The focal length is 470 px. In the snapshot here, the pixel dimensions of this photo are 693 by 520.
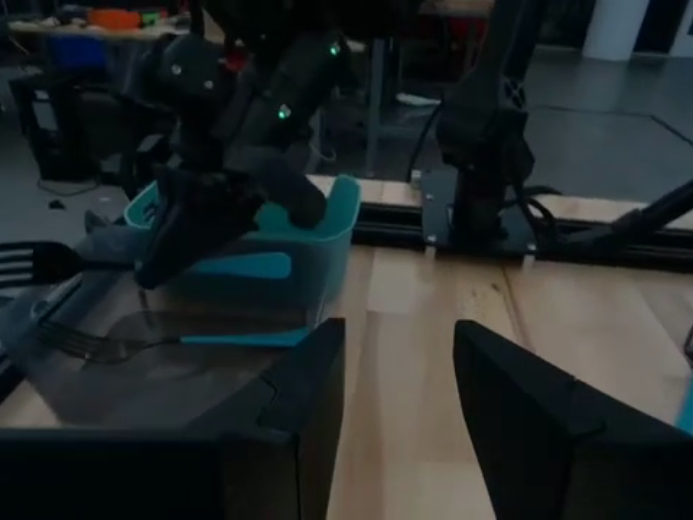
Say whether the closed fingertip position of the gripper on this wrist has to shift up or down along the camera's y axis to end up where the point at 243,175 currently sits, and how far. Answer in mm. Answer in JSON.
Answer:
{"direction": "up", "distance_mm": 63}

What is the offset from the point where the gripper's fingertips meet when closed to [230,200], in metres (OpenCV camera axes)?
(-0.086, -0.057, 0.182)

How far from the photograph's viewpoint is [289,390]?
7.0 centimetres

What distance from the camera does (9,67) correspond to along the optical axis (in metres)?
3.262

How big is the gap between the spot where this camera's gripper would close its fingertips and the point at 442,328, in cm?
31.6

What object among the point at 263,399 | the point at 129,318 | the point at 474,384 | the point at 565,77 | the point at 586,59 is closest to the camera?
the point at 263,399

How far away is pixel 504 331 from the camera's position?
41.1 cm

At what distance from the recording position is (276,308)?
0.412 metres

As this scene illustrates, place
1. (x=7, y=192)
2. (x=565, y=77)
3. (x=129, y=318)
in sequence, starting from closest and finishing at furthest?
1. (x=129, y=318)
2. (x=7, y=192)
3. (x=565, y=77)

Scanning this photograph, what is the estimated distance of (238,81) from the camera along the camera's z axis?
288 mm

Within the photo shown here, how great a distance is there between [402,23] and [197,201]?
18.7cm

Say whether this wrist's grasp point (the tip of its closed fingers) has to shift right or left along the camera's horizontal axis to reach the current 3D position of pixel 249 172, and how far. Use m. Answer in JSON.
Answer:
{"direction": "left", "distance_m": 0.063}

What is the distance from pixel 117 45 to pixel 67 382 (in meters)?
2.779

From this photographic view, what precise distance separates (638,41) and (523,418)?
22.612ft

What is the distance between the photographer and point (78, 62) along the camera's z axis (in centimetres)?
274.5

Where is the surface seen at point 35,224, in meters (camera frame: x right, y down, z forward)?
(-1.447, -0.164, 2.219)

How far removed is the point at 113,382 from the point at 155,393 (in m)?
0.029

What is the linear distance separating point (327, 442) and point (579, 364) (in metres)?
0.361

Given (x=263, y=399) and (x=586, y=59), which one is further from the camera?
(x=586, y=59)

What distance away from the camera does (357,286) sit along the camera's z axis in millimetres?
465

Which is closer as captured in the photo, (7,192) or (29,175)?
(7,192)

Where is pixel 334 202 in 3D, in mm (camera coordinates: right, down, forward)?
(-12, -59, 489)

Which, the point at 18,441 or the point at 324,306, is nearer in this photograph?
the point at 18,441

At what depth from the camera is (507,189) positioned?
1.741 feet

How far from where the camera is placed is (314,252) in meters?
0.378

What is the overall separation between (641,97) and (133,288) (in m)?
5.375

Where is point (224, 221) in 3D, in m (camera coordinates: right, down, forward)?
(-0.078, -0.024, 0.302)
